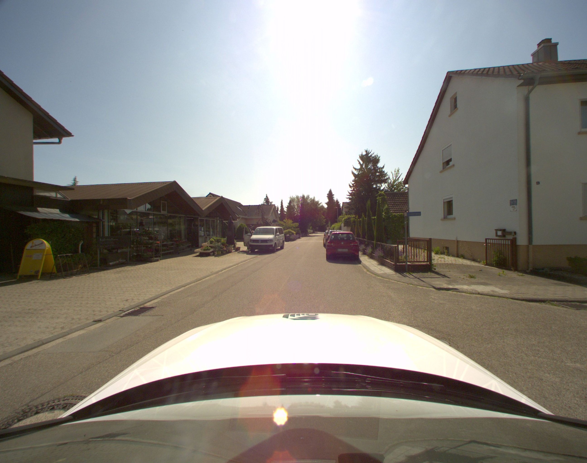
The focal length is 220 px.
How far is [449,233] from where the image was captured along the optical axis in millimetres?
11689

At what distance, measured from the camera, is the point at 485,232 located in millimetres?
9111

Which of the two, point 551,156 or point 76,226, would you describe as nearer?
point 551,156

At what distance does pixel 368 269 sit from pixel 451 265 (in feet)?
10.7

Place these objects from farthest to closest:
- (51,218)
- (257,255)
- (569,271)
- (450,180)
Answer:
(257,255), (450,180), (51,218), (569,271)

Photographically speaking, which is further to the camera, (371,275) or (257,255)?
(257,255)

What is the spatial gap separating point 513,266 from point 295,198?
54.1 metres

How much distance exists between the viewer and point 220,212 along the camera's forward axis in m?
22.1

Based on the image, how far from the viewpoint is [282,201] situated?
55715 millimetres

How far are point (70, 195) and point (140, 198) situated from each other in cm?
512

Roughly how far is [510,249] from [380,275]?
15.7 ft

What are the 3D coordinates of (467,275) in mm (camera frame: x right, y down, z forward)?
(5515, 1459, 7136)

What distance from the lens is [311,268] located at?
8892 mm

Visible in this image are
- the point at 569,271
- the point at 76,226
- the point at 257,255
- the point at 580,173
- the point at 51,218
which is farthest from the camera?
the point at 257,255

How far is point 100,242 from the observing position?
31.4ft

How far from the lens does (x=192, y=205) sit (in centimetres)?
1551

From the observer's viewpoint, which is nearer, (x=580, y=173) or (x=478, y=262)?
(x=580, y=173)

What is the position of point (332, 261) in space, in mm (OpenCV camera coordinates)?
(1719, 1537, 10935)

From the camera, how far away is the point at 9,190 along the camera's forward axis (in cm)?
882

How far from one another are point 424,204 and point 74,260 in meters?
18.8

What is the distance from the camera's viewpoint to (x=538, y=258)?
7510 millimetres

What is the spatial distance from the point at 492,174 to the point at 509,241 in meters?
2.72

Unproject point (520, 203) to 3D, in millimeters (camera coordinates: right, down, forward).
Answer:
(7690, -916, 7585)
